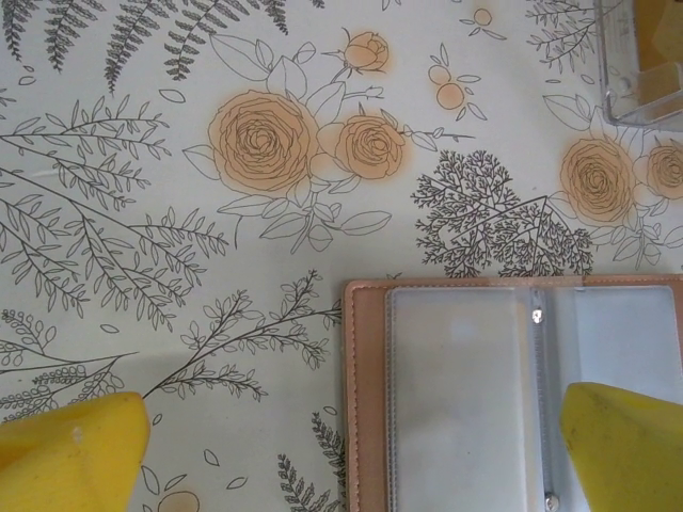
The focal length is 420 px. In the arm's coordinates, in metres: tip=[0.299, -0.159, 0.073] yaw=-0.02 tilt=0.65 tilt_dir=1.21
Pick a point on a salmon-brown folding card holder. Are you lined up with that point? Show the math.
Salmon-brown folding card holder: at (463, 365)
Going straight down, the gripper lands at: (313, 376)
Error right in the image: about 0.059 m
Error up in the image: about 0.002 m
Image right, in the arm's axes = (cos(yaw), sin(yaw)) = (cos(-0.02), sin(-0.02)) = (1.000, -0.020)
Image up, in the arm's axes = (-sin(yaw), cos(yaw)) = (0.020, 1.000)
Move = error right * image right + error up * image up = 0.059 * (1.000, -0.020) + 0.002 * (0.020, 1.000) = (0.059, 0.001) m
New position = tip + move = (0.299, -0.159) + (0.059, 0.001) = (0.358, -0.158) m
Length of the move = sqrt(0.059^2 + 0.001^2) = 0.059 m
Lined up (within 0.02 m)? 0.059 >= 0.02, so no
